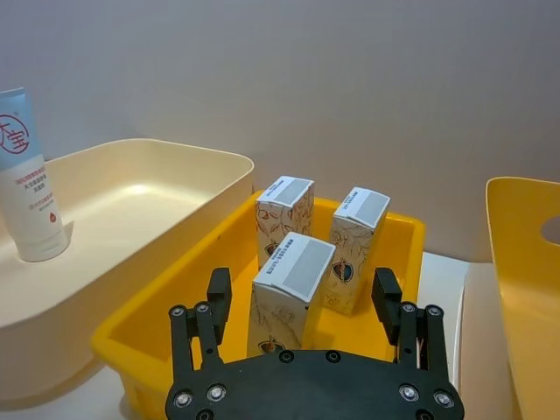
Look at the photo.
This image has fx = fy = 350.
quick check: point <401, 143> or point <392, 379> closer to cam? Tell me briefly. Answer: Point <392, 379>, by the look of it.
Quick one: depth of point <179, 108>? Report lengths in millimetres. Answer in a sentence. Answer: I'd estimate 484 millimeters.
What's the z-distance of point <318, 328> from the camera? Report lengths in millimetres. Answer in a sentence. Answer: It's roughly 301 millimeters from the lens.
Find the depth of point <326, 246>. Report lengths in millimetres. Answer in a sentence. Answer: It's about 231 millimeters away.
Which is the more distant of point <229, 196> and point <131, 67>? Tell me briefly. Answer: Farther: point <131, 67>
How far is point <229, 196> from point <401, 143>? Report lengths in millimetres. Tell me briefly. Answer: ~197 millimeters
